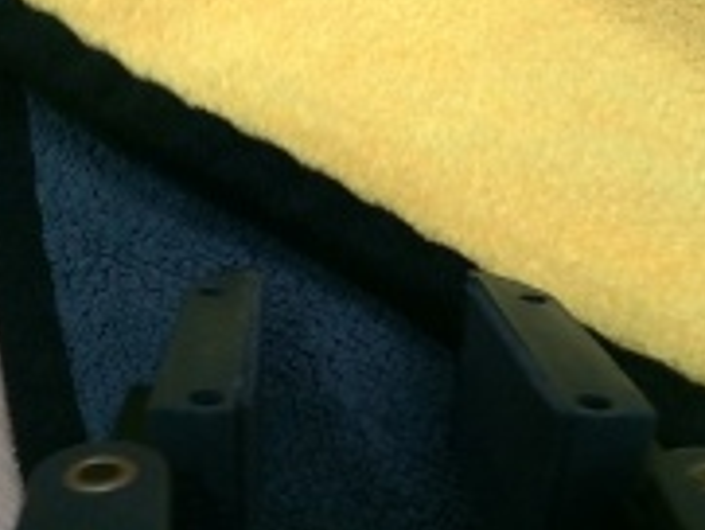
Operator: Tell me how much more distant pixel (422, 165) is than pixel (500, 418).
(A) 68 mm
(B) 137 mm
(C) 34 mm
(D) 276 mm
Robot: (C) 34 mm
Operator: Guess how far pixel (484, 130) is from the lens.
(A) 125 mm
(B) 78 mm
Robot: (A) 125 mm
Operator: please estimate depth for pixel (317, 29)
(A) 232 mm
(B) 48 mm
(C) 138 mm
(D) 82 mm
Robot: (C) 138 mm
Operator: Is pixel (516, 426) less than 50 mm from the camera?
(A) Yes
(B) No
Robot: (B) No
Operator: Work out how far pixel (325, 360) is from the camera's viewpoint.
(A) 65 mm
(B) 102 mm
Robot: (B) 102 mm
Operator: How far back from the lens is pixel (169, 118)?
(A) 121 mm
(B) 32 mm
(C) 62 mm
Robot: (A) 121 mm
